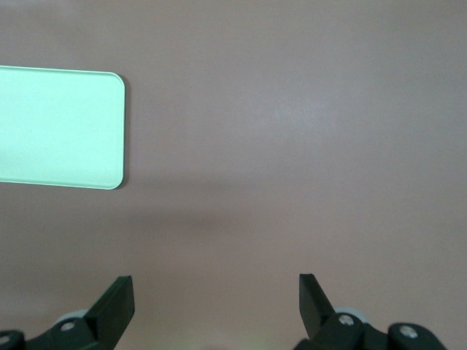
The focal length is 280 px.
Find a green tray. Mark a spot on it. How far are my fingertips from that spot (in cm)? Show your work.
Where the fingertips would meet: at (216, 278), depth: about 16.4 cm
Green tray: at (62, 117), depth: about 64.6 cm
Forward = object depth - fingertip depth = 64.6 - 16.4 = 48.2 cm
Right of the fingertips: about -38.8 cm
Down from the fingertips: about -19.6 cm
Straight-line distance = sqrt(forward^2 + right^2 + down^2) = sqrt(48.2^2 + (-38.8)^2 + (-19.6)^2) = 64.9 cm
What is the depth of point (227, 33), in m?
0.61
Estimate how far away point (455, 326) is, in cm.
67.4
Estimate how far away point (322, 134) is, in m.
0.63
